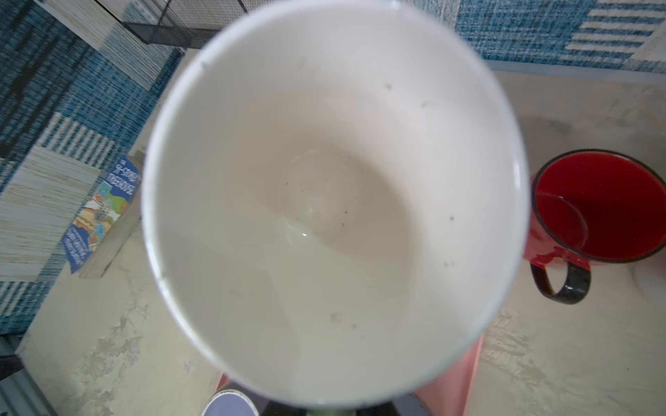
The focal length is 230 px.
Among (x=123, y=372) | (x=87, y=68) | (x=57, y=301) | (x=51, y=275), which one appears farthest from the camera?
(x=51, y=275)

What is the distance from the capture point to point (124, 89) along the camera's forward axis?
543 millimetres

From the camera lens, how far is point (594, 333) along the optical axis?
228mm

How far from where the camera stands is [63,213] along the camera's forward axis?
507mm

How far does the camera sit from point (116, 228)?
420mm

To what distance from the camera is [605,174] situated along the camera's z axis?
0.21 metres

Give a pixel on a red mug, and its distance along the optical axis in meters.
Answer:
(598, 205), 0.236 meters

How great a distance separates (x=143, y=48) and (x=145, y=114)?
0.462 ft

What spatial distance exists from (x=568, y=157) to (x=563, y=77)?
0.18 m

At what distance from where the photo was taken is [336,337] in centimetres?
8.1

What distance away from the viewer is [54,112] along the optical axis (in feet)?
1.50

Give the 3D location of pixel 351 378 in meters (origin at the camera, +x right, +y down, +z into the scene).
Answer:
(0.006, 0.045, 0.065)

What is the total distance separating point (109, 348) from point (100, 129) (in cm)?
43.3

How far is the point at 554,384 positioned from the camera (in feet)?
0.74

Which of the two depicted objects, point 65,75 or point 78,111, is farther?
point 78,111

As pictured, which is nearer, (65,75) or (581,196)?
(581,196)

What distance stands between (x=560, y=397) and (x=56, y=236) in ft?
2.85

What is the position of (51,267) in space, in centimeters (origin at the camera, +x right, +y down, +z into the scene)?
(-61.3, 12.9, 51.5)
